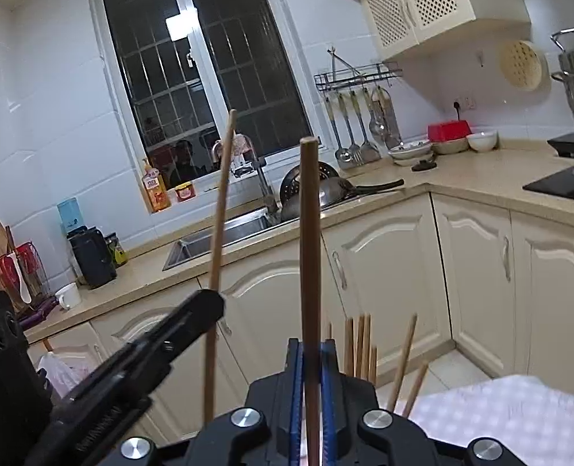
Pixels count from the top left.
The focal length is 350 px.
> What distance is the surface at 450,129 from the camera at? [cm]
154.9 cm
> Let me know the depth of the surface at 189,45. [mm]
1550 mm
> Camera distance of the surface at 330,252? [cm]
118.1 cm
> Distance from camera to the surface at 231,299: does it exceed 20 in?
yes
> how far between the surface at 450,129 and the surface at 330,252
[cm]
93.6 cm
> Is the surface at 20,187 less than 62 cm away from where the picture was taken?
no
